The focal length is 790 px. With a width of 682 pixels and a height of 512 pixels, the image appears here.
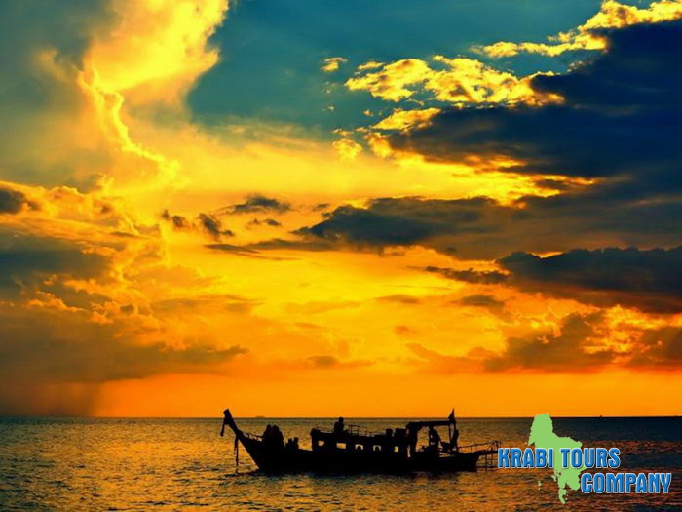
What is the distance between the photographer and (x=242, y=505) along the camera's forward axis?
2534 inches

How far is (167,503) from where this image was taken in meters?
66.9

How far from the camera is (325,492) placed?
7038cm

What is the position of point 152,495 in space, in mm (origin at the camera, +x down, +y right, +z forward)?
(21942, -17260, 71938)

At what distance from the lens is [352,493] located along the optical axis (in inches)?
2756

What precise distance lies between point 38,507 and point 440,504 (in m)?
33.6

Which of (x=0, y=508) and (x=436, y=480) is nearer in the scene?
(x=0, y=508)

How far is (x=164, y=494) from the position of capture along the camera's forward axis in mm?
72562

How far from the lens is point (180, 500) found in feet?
225

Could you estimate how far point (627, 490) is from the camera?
77.2 metres

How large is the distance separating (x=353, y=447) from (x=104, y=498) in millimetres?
24272

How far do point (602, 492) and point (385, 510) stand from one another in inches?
999

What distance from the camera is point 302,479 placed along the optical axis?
78.6 metres

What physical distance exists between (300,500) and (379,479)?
14960mm

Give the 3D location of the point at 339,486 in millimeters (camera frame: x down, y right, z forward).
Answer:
(21672, -138, 74062)

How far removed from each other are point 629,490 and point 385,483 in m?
24.1

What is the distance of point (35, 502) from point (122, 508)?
9404 millimetres

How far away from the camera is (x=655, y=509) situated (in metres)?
63.8

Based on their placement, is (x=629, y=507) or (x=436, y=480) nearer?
(x=629, y=507)

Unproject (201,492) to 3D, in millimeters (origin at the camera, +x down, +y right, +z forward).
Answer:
(22146, -13078, 73500)

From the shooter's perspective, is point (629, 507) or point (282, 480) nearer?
point (629, 507)
